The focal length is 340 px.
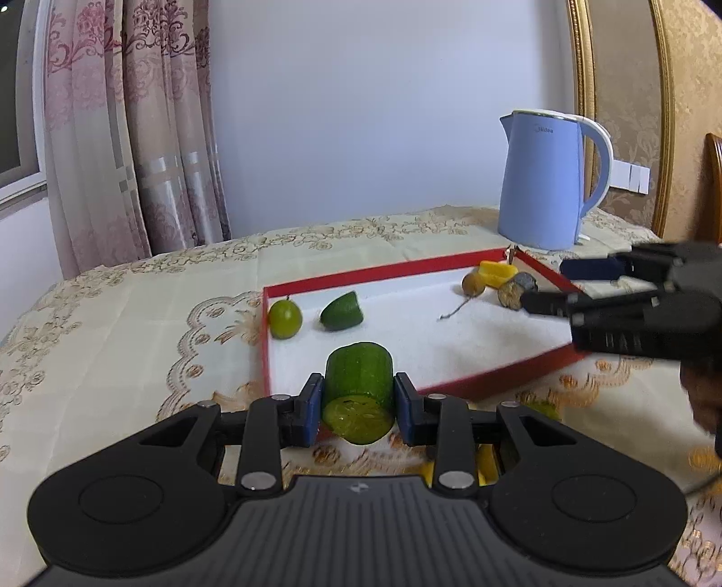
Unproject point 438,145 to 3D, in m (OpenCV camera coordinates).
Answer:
(0.281, -0.543, 1.074)

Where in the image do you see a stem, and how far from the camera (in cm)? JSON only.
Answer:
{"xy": [456, 310], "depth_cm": 34.4}

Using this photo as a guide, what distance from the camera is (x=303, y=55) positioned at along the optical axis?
0.96 m

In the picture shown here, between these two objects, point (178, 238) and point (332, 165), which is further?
point (332, 165)

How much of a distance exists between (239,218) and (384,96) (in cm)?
73.0

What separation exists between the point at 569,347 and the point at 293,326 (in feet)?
0.81

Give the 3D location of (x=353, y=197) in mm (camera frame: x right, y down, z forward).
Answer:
(-20, -379, 1205)

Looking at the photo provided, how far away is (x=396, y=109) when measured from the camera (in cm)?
103.1

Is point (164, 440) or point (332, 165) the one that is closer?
point (164, 440)

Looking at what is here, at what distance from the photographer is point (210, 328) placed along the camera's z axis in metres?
0.35

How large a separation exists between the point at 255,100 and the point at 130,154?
0.57m

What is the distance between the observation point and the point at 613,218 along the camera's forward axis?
677 mm

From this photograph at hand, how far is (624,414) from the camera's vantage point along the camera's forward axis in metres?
0.20

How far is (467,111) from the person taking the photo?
3.195 feet

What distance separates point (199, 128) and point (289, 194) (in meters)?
0.43

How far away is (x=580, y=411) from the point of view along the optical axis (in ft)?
0.71

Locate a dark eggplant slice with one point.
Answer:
(514, 290)

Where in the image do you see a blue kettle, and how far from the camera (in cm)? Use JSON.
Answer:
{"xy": [546, 180], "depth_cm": 45.7}

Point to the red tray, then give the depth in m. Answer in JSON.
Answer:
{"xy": [384, 270], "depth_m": 0.378}

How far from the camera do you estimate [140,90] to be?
60.1 cm

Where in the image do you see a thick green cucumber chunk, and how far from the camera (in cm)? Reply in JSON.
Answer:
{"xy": [359, 375], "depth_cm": 13.3}

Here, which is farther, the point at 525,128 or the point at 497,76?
the point at 497,76
